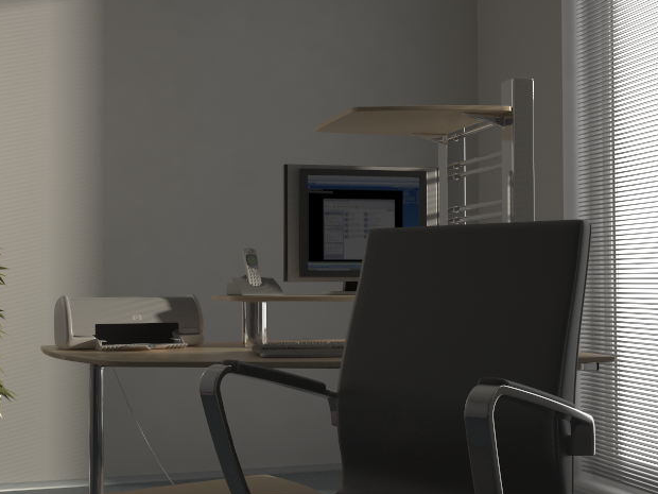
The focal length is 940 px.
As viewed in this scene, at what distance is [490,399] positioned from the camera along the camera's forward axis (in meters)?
1.35

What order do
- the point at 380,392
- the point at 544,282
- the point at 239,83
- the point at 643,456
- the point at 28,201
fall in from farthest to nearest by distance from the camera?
1. the point at 239,83
2. the point at 28,201
3. the point at 643,456
4. the point at 380,392
5. the point at 544,282

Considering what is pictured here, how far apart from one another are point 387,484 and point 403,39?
3.39 m

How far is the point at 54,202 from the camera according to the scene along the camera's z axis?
4301 millimetres

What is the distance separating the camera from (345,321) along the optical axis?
473 cm

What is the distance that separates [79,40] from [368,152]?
151cm

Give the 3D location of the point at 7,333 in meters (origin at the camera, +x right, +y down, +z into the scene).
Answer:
(-1.45, 0.39, 4.21)

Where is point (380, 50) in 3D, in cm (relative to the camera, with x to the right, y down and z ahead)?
(26, -100, 484)

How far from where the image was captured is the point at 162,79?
4.48 m

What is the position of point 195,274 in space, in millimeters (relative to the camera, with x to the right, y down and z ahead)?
(-640, 133, 4496)

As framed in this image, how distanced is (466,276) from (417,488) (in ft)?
1.39

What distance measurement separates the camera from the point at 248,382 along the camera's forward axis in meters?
4.56

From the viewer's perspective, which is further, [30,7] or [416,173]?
[30,7]

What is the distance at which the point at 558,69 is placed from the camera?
4.28 meters

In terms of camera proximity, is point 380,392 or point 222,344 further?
point 222,344

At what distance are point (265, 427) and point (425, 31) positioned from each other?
218cm

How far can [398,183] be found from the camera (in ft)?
10.1

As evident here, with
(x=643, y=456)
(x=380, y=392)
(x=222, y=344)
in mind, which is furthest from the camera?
(x=643, y=456)

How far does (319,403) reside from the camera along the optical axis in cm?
467

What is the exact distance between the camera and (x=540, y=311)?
1731mm

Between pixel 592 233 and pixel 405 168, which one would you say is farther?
pixel 592 233

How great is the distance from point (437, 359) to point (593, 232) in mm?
2501

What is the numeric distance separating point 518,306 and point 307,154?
3.02m
